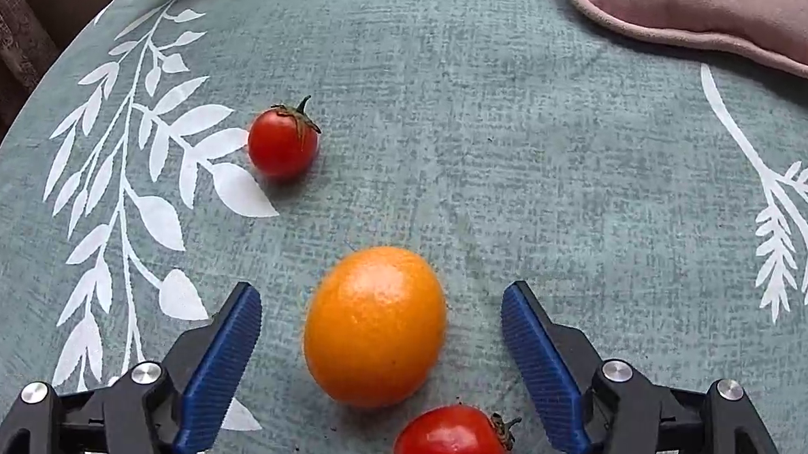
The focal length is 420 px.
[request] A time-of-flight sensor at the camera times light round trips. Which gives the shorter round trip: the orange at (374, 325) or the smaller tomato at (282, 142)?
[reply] The orange
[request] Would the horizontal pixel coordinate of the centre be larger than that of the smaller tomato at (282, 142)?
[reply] Yes
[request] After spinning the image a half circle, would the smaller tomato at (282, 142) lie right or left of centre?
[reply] Right
